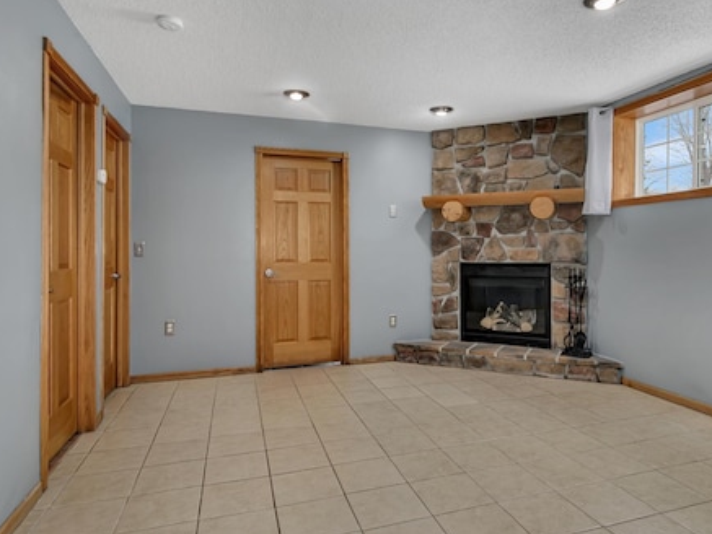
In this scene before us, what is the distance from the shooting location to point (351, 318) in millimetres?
4577

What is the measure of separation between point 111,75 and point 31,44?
138 cm

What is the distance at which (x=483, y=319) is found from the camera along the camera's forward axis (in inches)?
184

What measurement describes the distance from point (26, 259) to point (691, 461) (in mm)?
3320

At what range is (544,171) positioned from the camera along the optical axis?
4181 millimetres

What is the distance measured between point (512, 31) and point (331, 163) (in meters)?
2.37

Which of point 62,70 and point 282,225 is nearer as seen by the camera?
point 62,70

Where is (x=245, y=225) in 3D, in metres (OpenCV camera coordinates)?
(-0.97, -0.38, 4.36)

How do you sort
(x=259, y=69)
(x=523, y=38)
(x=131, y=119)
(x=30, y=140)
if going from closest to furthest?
(x=30, y=140)
(x=523, y=38)
(x=259, y=69)
(x=131, y=119)

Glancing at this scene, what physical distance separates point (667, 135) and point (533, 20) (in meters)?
1.87

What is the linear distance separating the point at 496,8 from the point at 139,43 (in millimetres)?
2079

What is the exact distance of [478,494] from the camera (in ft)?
6.93

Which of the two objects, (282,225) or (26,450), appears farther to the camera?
(282,225)

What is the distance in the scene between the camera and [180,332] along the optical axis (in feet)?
13.9

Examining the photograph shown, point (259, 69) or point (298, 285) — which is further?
point (298, 285)

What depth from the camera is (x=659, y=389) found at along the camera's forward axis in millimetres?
3347

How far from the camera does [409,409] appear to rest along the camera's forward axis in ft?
10.8

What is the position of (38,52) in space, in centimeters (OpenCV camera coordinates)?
(-141, -96, 223)

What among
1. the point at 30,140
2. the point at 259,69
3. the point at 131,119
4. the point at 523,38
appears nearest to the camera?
the point at 30,140

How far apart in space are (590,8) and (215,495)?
2979mm

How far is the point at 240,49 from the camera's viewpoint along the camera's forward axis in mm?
2919

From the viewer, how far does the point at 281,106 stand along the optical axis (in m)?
4.05

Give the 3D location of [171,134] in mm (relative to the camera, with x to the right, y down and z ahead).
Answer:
(-1553, -1146, 4179)
